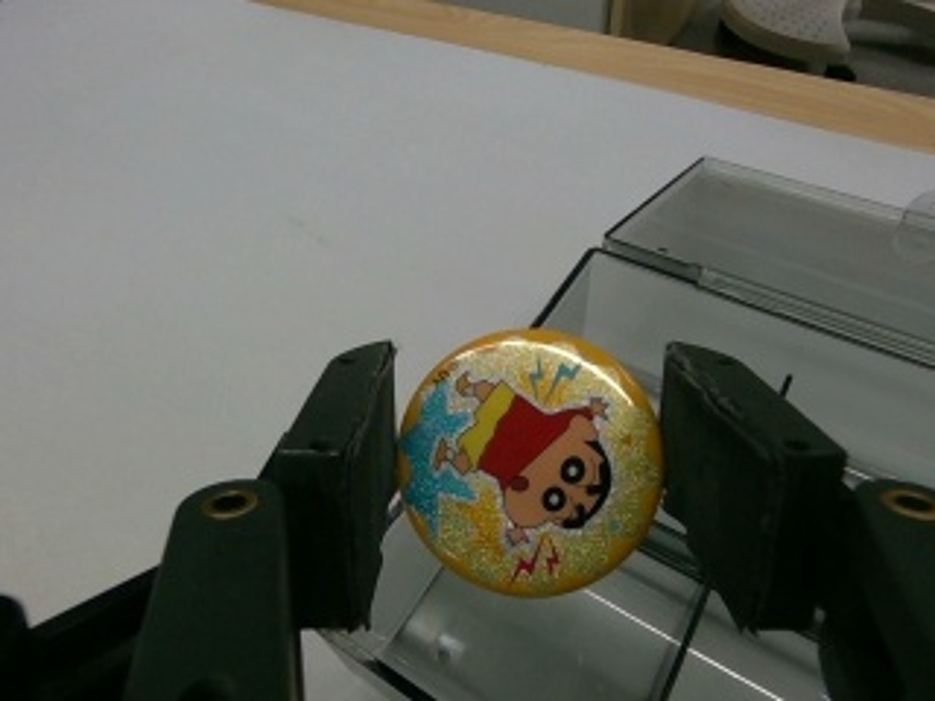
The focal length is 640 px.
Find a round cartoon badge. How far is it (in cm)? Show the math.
Pixel: (530, 448)
Edges: (398, 462), (661, 462)
Size in the image = 661 − 398 = 263 px
Actual size ≈ 3.7 cm
Depth = focal length × actual size / size in the image = 640 × 3.7 / 263 = 9.0 cm
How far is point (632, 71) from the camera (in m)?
0.373
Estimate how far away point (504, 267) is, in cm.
24.3
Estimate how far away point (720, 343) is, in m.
0.180
